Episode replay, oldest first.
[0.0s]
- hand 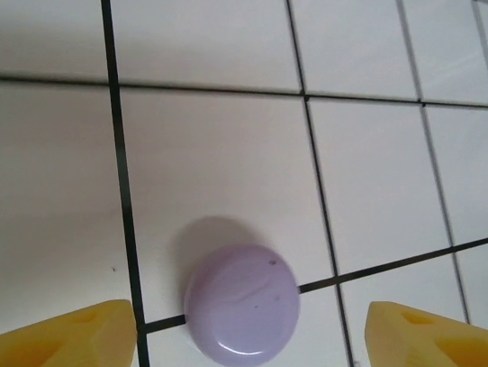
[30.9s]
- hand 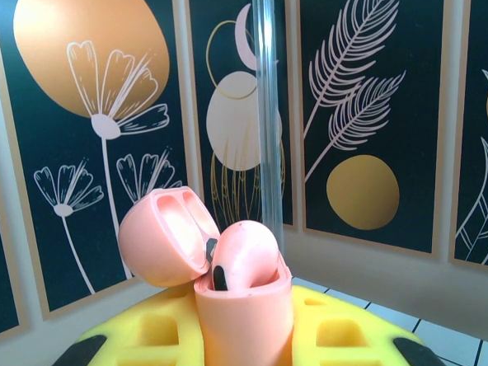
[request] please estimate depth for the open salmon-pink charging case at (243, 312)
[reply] 61 millimeters
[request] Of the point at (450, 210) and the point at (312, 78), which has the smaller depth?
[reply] the point at (450, 210)
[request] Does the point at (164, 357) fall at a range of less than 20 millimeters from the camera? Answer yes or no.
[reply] no
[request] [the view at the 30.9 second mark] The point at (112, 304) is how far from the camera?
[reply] 619 millimeters
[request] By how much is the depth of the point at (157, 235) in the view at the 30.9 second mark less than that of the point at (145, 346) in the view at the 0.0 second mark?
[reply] 66 millimeters
